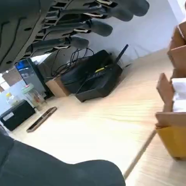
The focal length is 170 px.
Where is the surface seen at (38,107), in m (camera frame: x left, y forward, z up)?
(0.334, 1.074, -0.088)

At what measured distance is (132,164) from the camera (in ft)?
0.734

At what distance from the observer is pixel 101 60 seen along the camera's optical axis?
0.759 metres

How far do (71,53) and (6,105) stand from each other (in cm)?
68.2

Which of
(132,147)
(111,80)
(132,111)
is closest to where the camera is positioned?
(132,147)

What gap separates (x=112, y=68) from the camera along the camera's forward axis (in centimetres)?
58.1

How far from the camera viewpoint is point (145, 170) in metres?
0.203

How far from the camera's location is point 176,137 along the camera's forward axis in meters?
0.162

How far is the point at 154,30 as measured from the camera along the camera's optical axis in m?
0.606

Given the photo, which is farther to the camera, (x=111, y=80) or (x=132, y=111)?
(x=111, y=80)

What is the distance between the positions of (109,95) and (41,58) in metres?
0.657

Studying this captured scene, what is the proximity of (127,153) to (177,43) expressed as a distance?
0.554ft

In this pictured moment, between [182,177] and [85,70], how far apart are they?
60.5 cm

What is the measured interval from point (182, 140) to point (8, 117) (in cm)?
106.0

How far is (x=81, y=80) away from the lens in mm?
733

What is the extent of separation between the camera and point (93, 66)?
74.1 centimetres

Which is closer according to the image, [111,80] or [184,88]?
[184,88]

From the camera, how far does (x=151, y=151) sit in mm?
224

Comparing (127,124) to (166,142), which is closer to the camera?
(166,142)

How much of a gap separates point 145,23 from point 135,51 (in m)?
0.131

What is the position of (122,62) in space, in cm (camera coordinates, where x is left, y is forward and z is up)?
(-14.1, 79.3, 14.5)

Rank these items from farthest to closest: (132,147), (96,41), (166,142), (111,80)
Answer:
(96,41) → (111,80) → (132,147) → (166,142)

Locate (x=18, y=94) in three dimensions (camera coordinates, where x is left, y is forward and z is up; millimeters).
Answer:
(563, 1324, -10)
